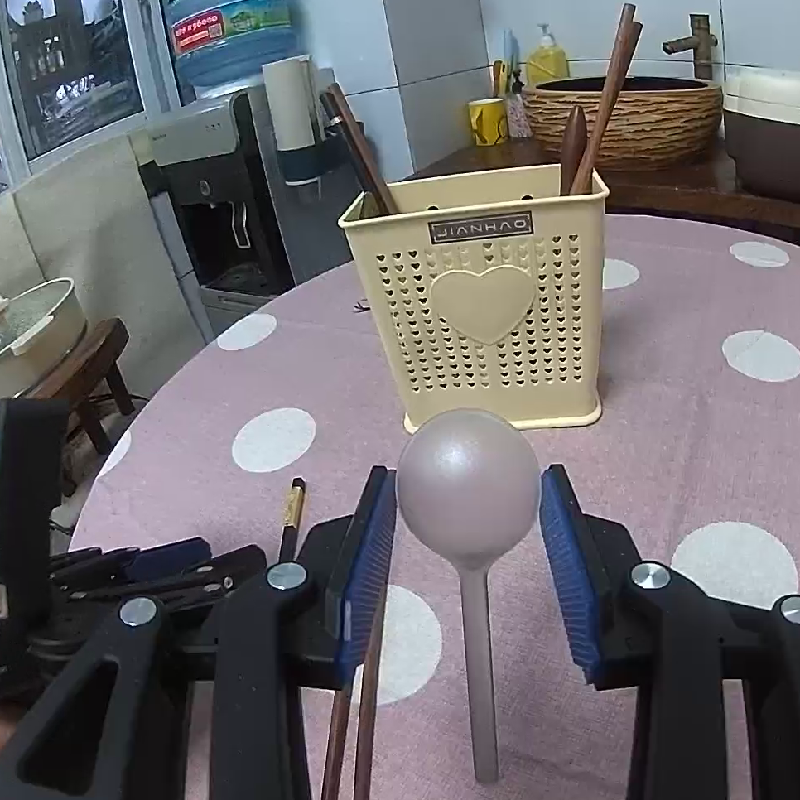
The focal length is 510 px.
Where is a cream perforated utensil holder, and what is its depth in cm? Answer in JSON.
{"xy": [475, 314], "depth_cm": 28.4}
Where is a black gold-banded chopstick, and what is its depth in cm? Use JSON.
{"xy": [293, 508], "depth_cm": 29.5}
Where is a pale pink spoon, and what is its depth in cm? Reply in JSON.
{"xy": [469, 479], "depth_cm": 12.1}
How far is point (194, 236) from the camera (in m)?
0.995
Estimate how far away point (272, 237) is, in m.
0.905
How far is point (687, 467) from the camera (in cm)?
28.0
